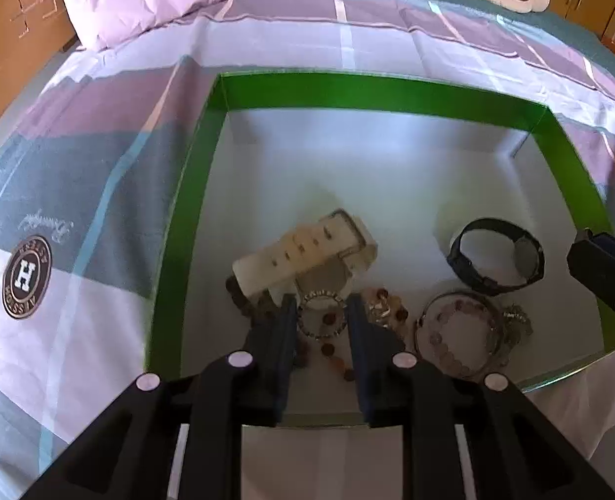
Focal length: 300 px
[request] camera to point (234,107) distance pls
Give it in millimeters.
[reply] 203 mm
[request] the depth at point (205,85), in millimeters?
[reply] 282 mm
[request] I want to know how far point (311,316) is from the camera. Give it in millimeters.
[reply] 177 mm
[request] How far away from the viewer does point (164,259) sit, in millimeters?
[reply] 122 mm
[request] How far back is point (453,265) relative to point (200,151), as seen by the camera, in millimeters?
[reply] 27 mm
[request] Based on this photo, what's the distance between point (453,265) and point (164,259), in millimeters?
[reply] 175 mm
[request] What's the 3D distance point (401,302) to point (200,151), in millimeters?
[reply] 153 mm
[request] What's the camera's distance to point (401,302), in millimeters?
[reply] 185 mm
